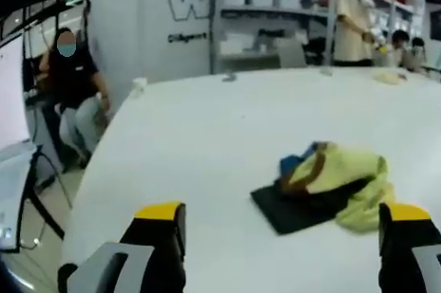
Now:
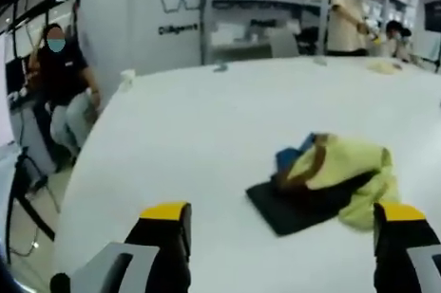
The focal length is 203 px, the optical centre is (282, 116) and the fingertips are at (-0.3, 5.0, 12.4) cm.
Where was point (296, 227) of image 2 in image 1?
[296, 227]
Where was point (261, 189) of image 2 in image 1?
[265, 192]
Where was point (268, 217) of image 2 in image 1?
[270, 218]
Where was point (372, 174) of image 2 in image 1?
[367, 181]
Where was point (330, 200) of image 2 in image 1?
[328, 203]
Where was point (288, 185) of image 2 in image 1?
[290, 189]
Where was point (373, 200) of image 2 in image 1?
[370, 204]
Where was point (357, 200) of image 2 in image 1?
[353, 204]
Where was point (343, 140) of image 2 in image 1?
[342, 148]
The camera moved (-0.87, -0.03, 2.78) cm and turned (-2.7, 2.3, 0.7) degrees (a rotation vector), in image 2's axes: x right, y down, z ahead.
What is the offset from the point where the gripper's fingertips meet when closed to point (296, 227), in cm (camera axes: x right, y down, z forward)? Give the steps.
Match in image 1: (296, 227)
Lens distortion: too large to triangulate
Depth ≈ 26.0 cm
Right of the camera ≈ 1.9 cm
Down from the camera ≈ 15.9 cm
Offset = (right, down, depth) - fingertips = (1.9, 15.9, 26.0) - (-0.3, 5.0, 12.4) = (2.2, 10.9, 13.6) cm
If I closed now, would that point be between the fingertips? no
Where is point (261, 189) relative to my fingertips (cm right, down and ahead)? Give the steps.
Match in image 1: (265, 192)
Lens distortion: small
Without the rotation = (265, 192) rotated by (2.7, -2.3, -0.7) degrees = (258, 182)
Disparity in y = 182 - 189 = -7 px, too small to triangulate
Depth ≈ 31.7 cm
Right of the camera ≈ -3.4 cm
Down from the camera ≈ 11.9 cm
Offset = (right, down, depth) - fingertips = (-3.4, 11.9, 31.7) - (-0.3, 5.0, 12.4) = (-3.1, 6.9, 19.3) cm
If I closed now, would that point be between the fingertips? no
